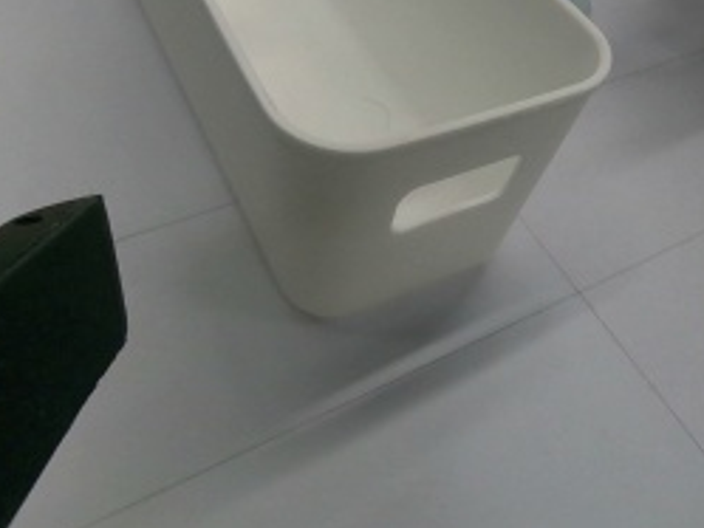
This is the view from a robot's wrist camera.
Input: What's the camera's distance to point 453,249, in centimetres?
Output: Around 20.4 centimetres
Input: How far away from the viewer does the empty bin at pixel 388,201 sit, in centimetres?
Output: Around 15.5 centimetres
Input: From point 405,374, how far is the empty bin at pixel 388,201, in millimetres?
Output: Around 74 millimetres
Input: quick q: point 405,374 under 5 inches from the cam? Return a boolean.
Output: False
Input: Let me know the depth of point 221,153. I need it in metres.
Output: Around 0.233 metres
